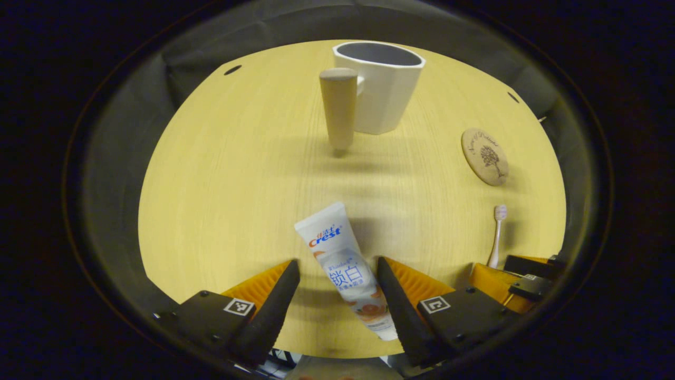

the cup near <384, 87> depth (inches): 4.2
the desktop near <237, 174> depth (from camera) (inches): 6.8
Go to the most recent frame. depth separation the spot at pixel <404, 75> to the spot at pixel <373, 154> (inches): 3.2
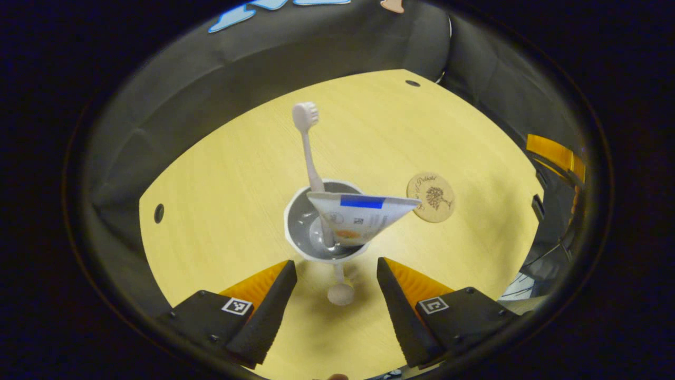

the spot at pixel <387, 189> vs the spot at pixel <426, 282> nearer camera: spot at pixel <426, 282>
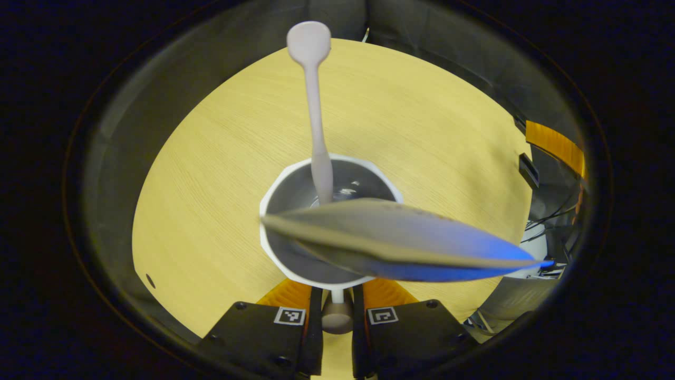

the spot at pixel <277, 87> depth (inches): 10.1
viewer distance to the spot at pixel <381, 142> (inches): 9.4
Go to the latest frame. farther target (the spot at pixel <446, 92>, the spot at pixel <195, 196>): spot at pixel <446, 92>
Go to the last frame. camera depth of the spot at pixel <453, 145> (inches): 9.7
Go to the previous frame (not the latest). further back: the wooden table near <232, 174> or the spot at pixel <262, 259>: wooden table near <232, 174>
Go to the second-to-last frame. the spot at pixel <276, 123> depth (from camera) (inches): 13.6
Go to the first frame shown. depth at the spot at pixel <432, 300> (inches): 2.5
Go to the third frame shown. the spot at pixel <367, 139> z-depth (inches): 9.5
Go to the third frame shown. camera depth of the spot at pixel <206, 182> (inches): 8.6
